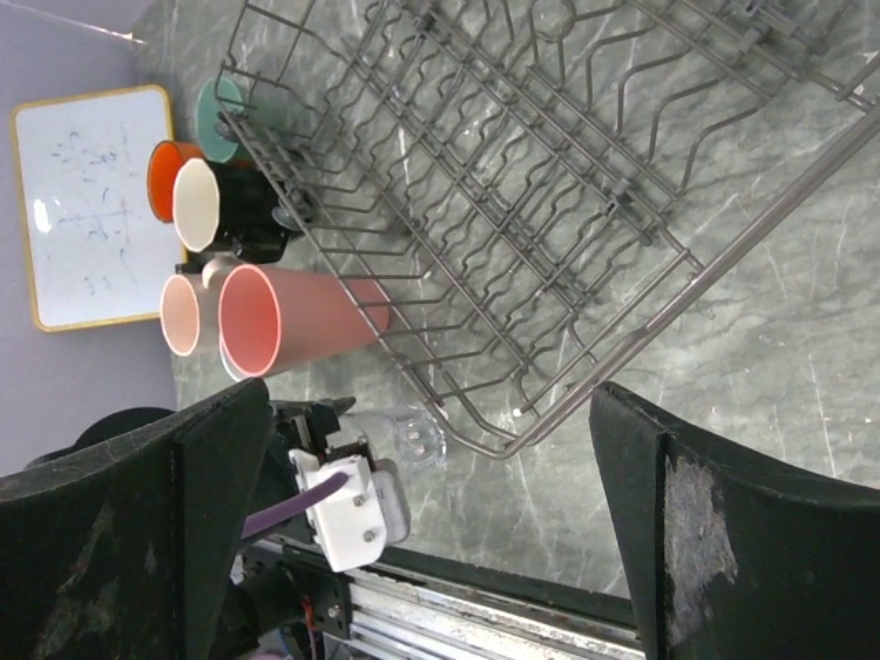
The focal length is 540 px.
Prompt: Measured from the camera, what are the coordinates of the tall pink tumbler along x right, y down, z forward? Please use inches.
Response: (-4.8, -0.2, 15.7)

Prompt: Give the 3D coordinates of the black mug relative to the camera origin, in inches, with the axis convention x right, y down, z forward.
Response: (-7.8, -4.3, 18.6)

